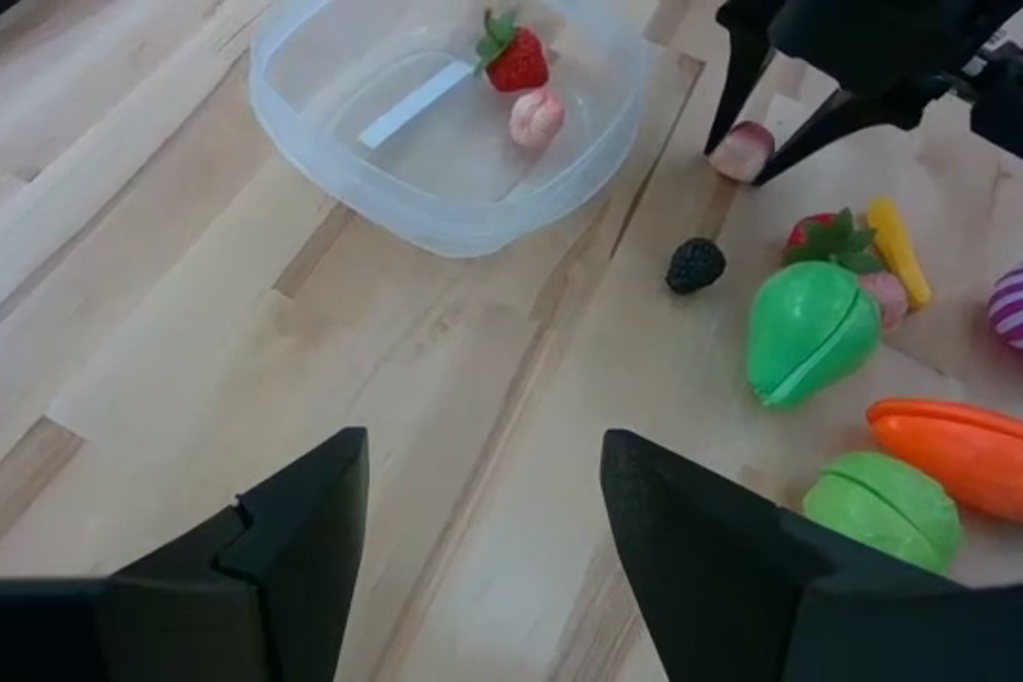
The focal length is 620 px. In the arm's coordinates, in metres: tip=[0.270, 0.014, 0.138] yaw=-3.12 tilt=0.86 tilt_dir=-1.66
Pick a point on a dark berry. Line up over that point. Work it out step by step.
Dark berry: at (692, 264)
Going straight down, the gripper lands at: (413, 574)
Error right in the image ~ 0.124 m
Error up in the image ~ 0.133 m
Image right, in the arm's axes = (cos(yaw), sin(yaw)) = (cos(-3.12), sin(-3.12)) = (-1.000, -0.022)
Image up, in the arm's axes = (-sin(yaw), cos(yaw)) = (0.022, -1.000)
Move = error right * image right + error up * image up = 0.124 * (-1.000, -0.022) + 0.133 * (0.022, -1.000) = (-0.121, -0.136) m
New position = tip + move = (0.270, 0.014) + (-0.121, -0.136) = (0.149, -0.122) m
Length of the move = sqrt((-0.121)**2 + (-0.136)**2) = 0.182 m
Lined up before moving (within 0.02 m)? 0.182 >= 0.02, so no
